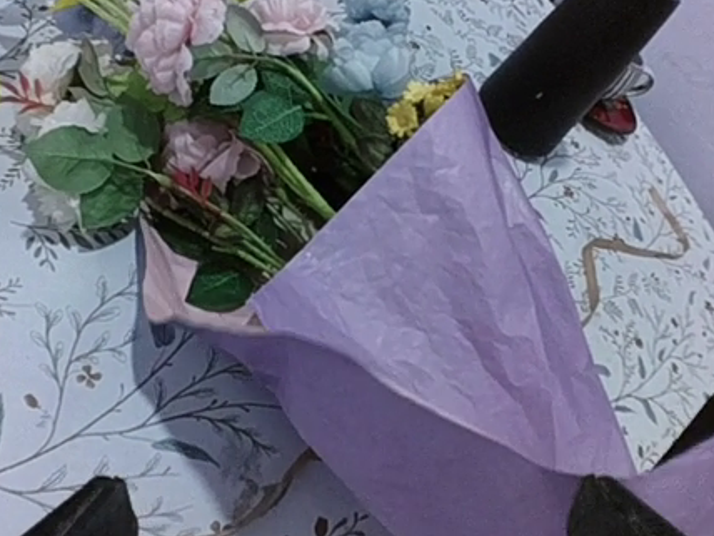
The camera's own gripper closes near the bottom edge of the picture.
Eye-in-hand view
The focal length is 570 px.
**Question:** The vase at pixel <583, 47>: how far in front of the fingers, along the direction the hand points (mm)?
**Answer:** The vase at pixel <583, 47>: 401 mm.

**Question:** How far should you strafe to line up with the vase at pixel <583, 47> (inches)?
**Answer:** I'd say 7.7 in to the right.

